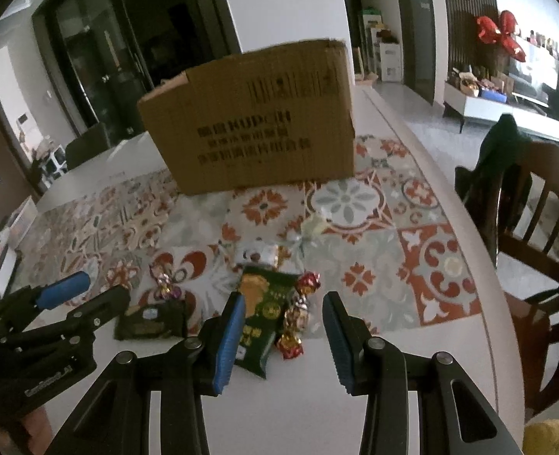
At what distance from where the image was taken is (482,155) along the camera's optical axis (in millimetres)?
267

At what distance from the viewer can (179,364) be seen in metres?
0.06

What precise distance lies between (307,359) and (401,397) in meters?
0.12

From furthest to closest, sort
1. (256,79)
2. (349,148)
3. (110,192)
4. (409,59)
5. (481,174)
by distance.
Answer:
(409,59) → (110,192) → (481,174) → (349,148) → (256,79)

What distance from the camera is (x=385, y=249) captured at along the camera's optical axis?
0.20 metres

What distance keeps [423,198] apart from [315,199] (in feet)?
0.41

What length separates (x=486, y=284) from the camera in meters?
0.14

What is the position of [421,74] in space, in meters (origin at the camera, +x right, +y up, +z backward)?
(1.736, 1.905, -2.117)

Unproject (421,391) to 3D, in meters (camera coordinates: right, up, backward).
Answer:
(0.050, -0.058, -0.058)

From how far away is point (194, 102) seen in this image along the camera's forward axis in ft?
0.68

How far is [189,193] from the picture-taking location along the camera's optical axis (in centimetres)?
31.2

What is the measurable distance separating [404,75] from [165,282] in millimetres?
3616

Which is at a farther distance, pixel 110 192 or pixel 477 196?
pixel 110 192

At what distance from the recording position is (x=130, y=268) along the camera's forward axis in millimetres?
251

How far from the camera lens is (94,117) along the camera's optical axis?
136.9cm

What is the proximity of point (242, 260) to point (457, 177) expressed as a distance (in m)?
0.38

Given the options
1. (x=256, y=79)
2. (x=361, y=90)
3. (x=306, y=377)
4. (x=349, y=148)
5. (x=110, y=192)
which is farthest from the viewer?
(x=361, y=90)

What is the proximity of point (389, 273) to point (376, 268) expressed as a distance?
1.2cm

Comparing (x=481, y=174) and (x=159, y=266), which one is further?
(x=481, y=174)

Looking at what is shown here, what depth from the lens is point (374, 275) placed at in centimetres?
18.5

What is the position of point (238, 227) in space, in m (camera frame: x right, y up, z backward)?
(-0.044, 0.000, -0.256)

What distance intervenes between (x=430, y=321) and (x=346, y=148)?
0.601 feet

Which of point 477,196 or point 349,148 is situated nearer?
point 349,148
